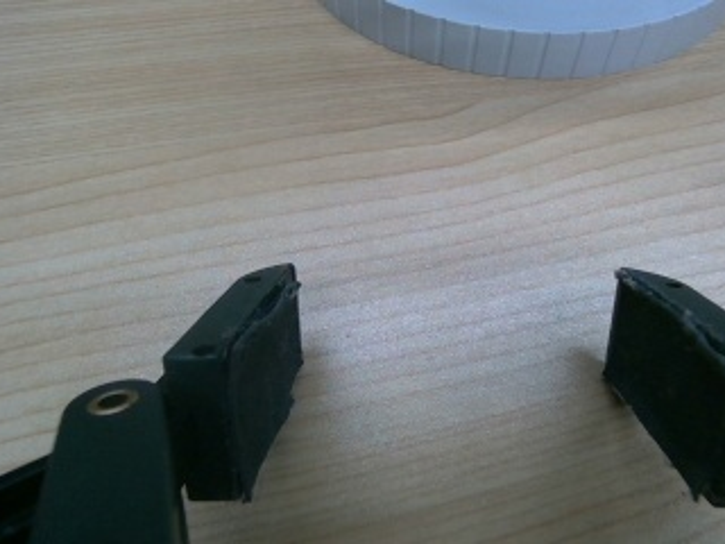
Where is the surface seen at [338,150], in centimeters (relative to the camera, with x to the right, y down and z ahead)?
(-0.6, -3.3, 13.7)

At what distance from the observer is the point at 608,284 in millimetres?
110

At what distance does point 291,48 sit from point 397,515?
0.139 m

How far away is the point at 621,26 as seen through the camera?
0.136 m

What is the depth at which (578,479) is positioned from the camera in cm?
9.0

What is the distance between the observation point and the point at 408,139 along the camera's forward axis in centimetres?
13.7

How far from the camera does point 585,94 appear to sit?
14.2cm

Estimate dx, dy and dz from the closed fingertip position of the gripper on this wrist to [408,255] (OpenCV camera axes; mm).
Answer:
(-9, -12, 6)

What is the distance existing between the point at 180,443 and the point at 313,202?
0.243 feet

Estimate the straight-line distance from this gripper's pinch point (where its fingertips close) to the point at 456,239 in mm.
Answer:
18

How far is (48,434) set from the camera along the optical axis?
0.340 feet

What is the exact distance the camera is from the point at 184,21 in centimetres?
17.0

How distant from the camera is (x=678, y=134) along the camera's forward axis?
0.431 feet

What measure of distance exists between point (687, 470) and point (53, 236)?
14.2cm

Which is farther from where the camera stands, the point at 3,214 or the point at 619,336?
the point at 3,214

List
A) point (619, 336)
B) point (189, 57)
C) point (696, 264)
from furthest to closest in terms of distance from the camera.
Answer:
1. point (189, 57)
2. point (696, 264)
3. point (619, 336)

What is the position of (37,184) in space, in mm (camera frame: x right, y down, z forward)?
(-85, -23, 137)

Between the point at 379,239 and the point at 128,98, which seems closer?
the point at 379,239

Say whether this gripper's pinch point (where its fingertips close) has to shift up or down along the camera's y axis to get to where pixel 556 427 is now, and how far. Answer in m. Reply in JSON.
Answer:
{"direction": "down", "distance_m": 0.024}

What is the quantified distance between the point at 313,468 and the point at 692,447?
6.5 cm

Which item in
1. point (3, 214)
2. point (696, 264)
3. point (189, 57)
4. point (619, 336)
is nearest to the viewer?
point (619, 336)

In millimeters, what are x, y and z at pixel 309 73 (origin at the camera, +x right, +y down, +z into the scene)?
(-16, -61, 153)

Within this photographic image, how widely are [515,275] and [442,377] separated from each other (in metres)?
0.031

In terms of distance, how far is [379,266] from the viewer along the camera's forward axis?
0.117m

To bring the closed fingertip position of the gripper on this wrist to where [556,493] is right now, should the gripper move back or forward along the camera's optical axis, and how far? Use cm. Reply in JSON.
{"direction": "back", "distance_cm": 2.2}

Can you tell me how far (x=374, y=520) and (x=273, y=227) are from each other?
0.071 m

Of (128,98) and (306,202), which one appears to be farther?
(128,98)
